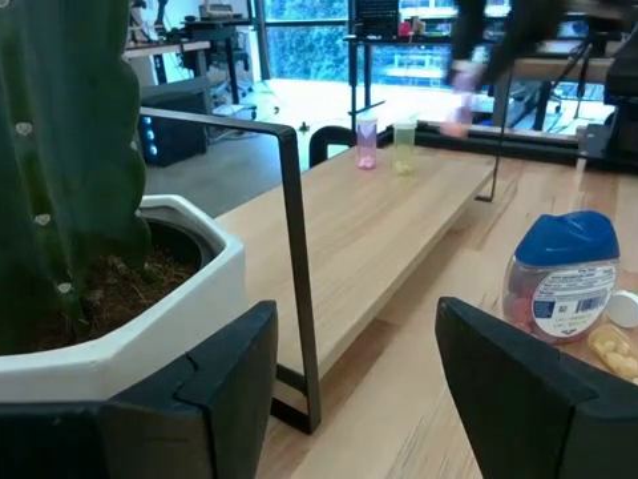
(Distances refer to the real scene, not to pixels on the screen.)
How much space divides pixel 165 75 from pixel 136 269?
389.9 centimetres

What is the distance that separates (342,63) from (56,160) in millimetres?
4434

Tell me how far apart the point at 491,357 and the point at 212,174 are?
301.4 cm

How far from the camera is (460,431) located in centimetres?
25.3

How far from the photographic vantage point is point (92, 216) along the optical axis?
15.5 centimetres

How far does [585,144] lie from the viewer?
65.7 centimetres

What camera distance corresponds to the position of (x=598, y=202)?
52.9cm

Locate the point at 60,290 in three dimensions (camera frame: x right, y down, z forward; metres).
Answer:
(-0.087, 0.017, 0.143)

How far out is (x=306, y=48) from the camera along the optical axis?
4.256 m

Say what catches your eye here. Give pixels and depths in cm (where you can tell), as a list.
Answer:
- cactus [13, 147]
- white pot [87, 333]
- pink bottle [364, 140]: 53.0 cm

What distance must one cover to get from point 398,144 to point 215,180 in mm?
2483

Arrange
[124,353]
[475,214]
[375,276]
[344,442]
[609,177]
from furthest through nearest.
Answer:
[609,177]
[475,214]
[375,276]
[344,442]
[124,353]

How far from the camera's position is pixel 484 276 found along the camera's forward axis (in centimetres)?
40.0

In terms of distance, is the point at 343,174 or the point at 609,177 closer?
the point at 343,174

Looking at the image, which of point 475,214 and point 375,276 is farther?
point 475,214

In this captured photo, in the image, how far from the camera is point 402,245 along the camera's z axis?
14.20 inches

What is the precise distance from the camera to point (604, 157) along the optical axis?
24.17 inches

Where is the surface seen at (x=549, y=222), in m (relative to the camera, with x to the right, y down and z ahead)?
(0.155, -0.011, 0.289)
